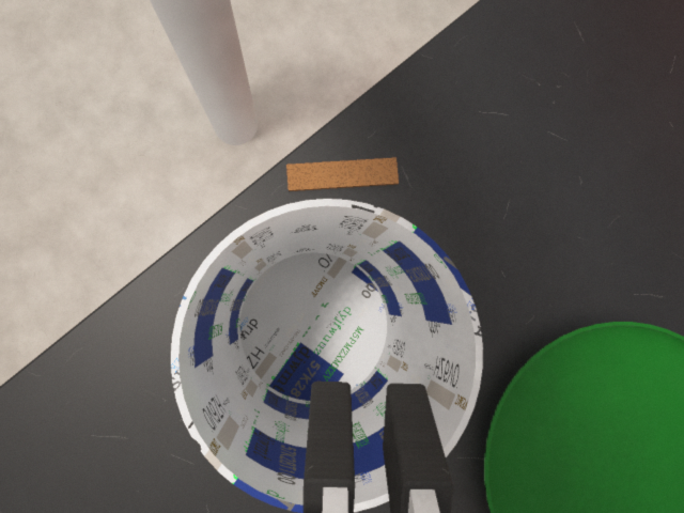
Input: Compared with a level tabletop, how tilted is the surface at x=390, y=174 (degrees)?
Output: ~0°
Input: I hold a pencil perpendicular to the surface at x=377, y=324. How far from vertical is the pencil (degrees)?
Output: ~0°
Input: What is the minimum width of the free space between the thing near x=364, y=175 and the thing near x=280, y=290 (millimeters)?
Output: ~47 millimetres
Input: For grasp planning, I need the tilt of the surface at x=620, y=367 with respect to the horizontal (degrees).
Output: ~3°
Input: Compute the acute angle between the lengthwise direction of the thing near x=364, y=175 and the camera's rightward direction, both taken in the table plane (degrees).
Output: ~5°
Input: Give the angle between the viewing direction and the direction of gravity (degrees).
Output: ~6°
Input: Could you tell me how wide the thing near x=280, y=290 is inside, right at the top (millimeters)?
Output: ~116 millimetres
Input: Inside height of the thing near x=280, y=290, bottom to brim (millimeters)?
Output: ~212 millimetres
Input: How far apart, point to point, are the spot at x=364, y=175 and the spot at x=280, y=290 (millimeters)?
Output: ~113 millimetres
